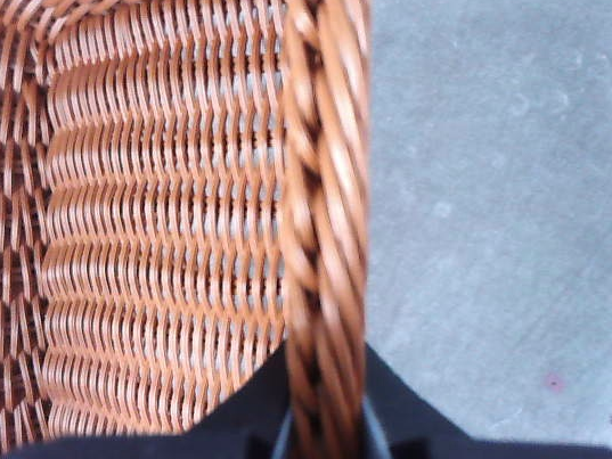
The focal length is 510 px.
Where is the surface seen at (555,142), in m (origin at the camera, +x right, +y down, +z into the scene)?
(0.158, -0.055, 0.320)

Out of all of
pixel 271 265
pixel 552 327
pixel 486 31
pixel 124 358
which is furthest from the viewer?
pixel 486 31

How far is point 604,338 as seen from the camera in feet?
0.980

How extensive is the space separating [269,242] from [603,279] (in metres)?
0.224

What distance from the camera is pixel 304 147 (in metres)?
0.090

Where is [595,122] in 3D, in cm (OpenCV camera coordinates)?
(18.1, -6.7, 31.7)

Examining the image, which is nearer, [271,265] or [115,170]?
[271,265]

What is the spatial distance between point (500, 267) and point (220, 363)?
19.8 cm

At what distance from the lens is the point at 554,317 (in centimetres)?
30.6

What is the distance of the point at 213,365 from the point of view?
0.199m

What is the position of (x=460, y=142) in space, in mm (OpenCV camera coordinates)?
(101, -57, 333)

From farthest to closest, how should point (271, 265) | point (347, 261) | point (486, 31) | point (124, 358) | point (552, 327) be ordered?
point (486, 31)
point (552, 327)
point (124, 358)
point (271, 265)
point (347, 261)

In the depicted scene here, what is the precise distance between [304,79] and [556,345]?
0.916 ft

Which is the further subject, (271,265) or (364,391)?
(271,265)

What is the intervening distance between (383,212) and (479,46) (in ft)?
0.418

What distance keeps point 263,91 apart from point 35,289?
15.0 cm

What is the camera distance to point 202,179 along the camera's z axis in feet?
0.682

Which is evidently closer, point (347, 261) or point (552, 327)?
point (347, 261)

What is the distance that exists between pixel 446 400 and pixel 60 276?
0.228 metres

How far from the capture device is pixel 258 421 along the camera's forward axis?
83mm

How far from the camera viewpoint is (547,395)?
11.87 inches

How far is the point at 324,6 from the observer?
0.089 m

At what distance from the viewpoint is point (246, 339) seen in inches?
7.57
